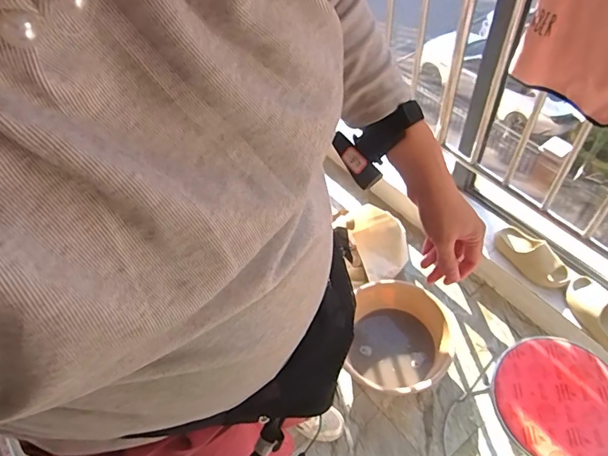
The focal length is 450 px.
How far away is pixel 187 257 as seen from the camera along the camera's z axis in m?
0.217

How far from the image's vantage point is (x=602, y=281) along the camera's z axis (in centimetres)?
136.6

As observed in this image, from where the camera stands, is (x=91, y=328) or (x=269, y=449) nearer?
(x=91, y=328)

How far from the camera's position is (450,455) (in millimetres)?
1217

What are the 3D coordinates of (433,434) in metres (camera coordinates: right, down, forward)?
(0.372, 0.590, 1.263)

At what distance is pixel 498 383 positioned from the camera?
94.0cm

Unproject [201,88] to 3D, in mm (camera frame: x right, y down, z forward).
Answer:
(-44, -61, 204)

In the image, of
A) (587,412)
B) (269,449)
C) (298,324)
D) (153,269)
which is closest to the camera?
(153,269)

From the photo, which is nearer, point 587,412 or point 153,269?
point 153,269

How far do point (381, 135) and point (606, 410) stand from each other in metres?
0.812

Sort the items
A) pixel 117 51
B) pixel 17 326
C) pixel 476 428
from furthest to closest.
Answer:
pixel 476 428 > pixel 117 51 > pixel 17 326

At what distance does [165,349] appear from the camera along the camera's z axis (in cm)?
26.6

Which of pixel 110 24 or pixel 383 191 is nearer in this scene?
pixel 110 24

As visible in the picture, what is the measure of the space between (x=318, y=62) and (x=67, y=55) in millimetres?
119

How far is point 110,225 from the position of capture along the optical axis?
0.638 ft

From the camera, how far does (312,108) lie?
0.249 metres

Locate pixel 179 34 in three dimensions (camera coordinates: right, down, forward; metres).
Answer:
(-0.050, -0.078, 0.188)

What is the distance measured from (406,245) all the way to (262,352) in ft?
4.505

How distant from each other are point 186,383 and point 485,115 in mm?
1281

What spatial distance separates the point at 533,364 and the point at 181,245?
3.168 ft

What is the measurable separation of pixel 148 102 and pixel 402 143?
1.041ft

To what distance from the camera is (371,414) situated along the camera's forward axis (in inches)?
51.77

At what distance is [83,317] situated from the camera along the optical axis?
0.180 meters
